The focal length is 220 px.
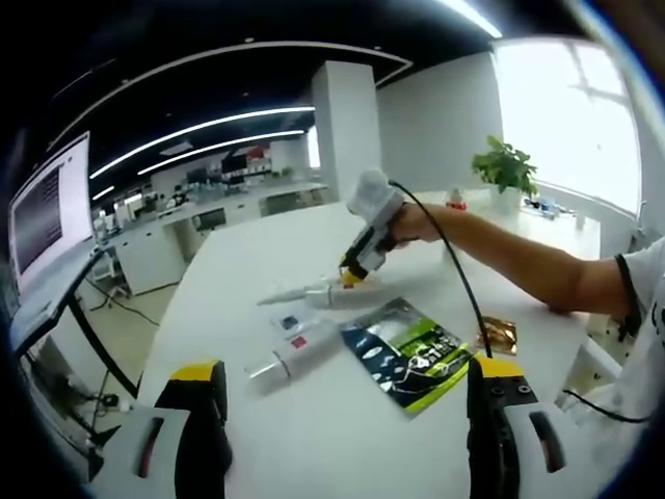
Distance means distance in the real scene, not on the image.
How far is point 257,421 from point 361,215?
29.7 cm

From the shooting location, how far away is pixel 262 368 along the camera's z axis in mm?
206

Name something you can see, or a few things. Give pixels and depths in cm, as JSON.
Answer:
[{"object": "red-labelled tube", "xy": [286, 358], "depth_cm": 21.7}, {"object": "gold sachet", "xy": [497, 334], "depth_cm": 23.0}, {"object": "white tube", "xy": [300, 297], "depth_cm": 36.7}]

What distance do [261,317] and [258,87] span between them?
4.07 metres

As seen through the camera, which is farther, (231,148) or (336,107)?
(231,148)

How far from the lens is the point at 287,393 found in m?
0.20

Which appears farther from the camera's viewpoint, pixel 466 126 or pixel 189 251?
pixel 189 251

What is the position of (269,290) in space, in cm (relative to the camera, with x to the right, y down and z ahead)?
(-13.7, 5.3, 39.9)

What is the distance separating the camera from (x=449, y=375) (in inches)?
7.61

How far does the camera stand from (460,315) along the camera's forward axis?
281 millimetres

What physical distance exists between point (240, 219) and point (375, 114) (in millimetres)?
2288

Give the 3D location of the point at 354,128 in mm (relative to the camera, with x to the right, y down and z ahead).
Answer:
(166, -1794, 2567)

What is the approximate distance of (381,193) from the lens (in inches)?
11.65

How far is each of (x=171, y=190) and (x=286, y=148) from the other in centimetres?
297.3

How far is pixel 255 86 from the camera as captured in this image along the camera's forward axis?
2.61 meters

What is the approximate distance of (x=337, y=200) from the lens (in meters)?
2.93

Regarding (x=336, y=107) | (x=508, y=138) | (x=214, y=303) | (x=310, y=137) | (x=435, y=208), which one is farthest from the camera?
(x=310, y=137)

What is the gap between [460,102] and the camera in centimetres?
193.3
